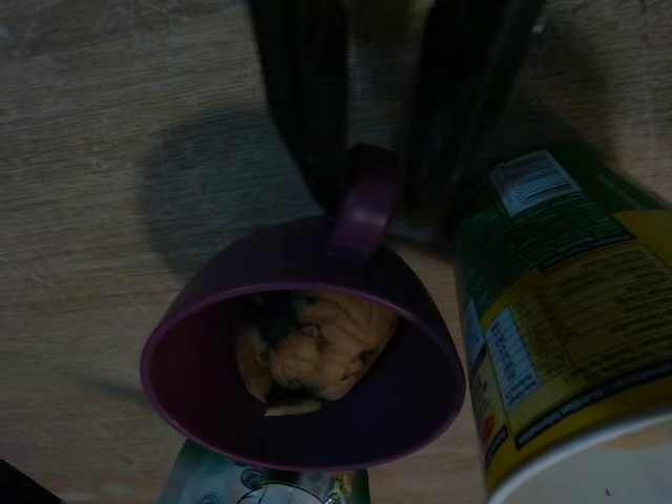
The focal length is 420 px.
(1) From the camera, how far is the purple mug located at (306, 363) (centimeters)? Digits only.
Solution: 14.9
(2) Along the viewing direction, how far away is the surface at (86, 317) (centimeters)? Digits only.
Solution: 21.1
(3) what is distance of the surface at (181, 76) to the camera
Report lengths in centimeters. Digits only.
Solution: 13.7
